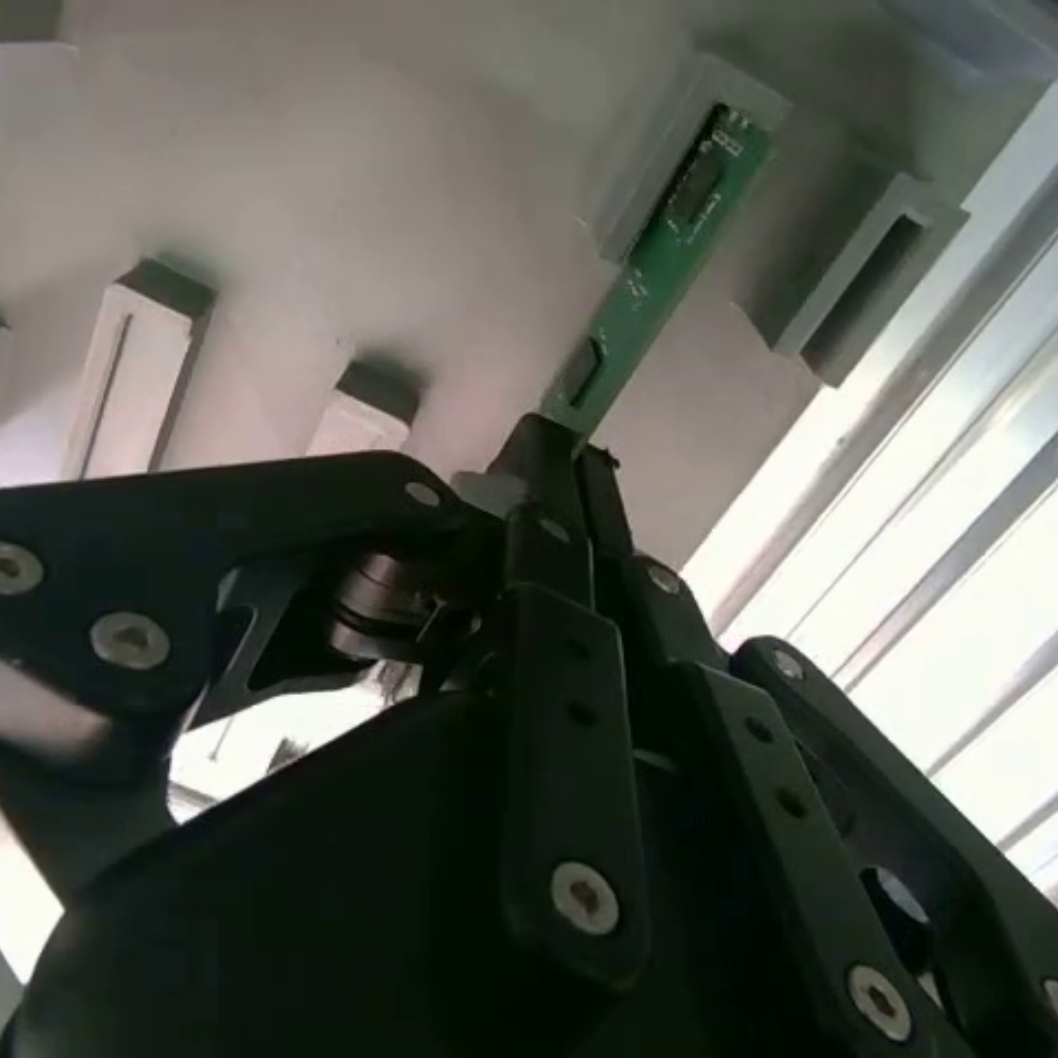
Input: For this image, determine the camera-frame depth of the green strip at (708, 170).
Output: 147 millimetres
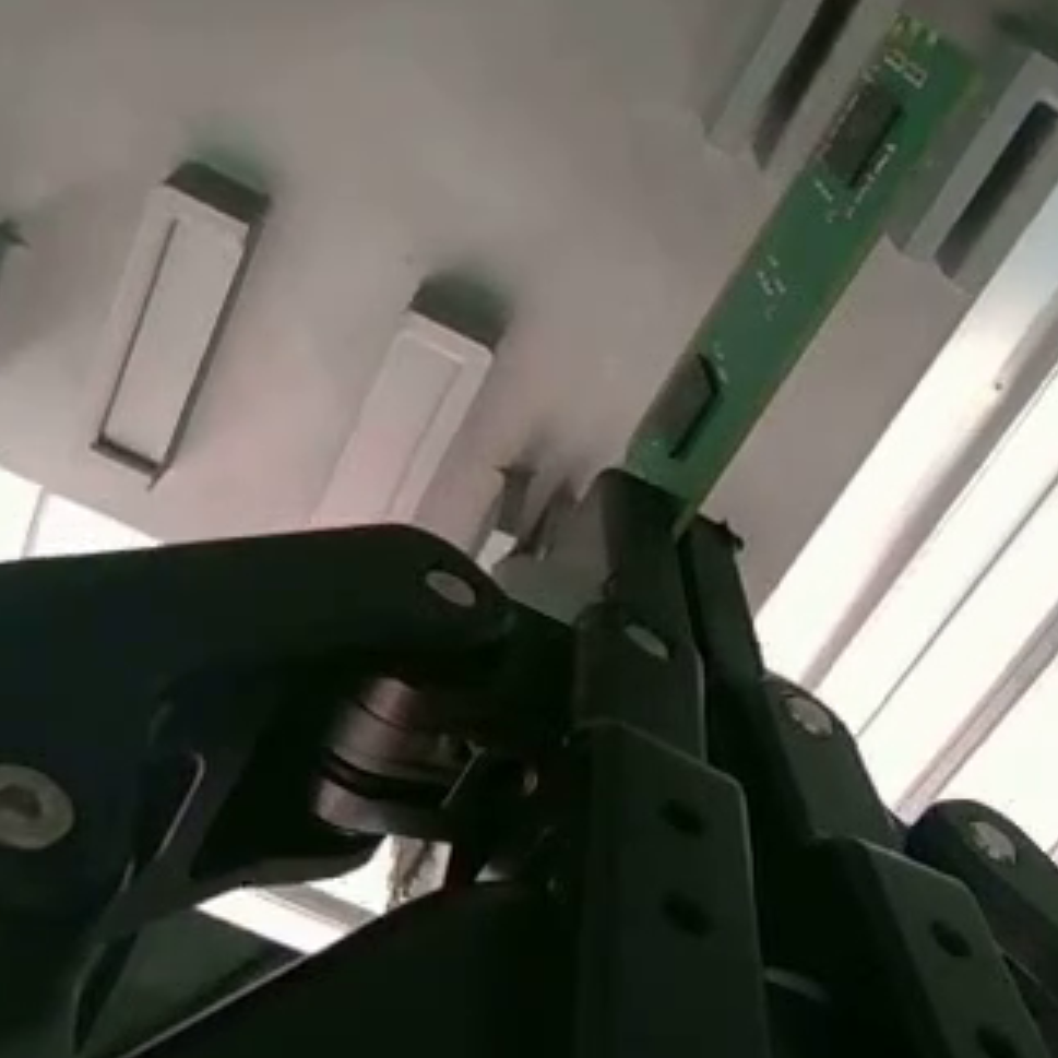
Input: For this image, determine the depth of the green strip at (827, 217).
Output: 164 millimetres
